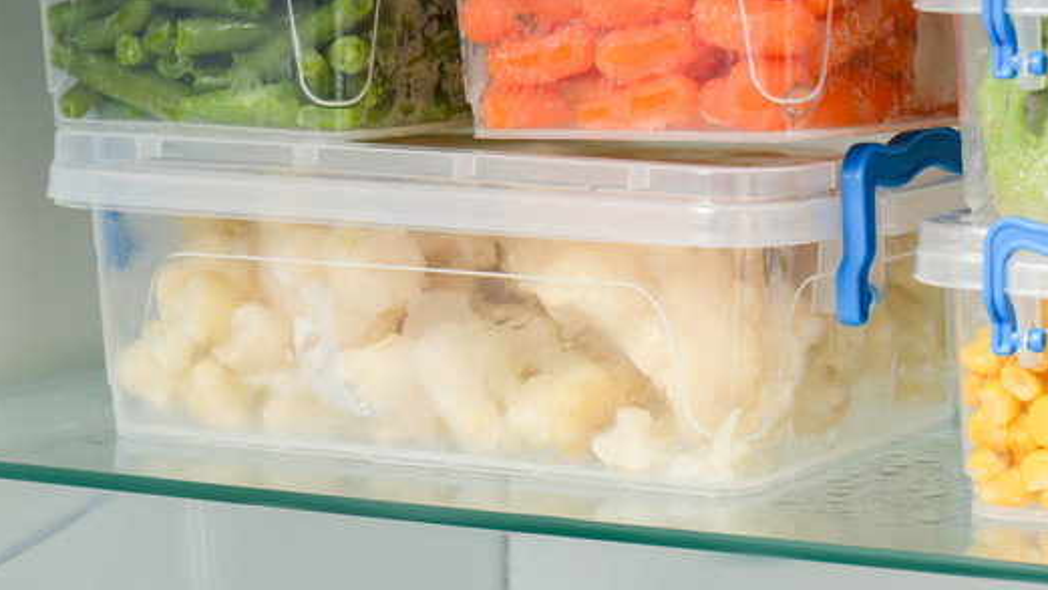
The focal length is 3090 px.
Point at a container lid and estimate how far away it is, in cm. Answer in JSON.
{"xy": [483, 186], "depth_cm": 77.2}
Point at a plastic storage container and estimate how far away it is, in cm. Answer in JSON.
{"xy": [501, 307], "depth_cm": 77.2}
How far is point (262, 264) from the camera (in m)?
0.798
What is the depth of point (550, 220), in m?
0.762
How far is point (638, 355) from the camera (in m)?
0.753
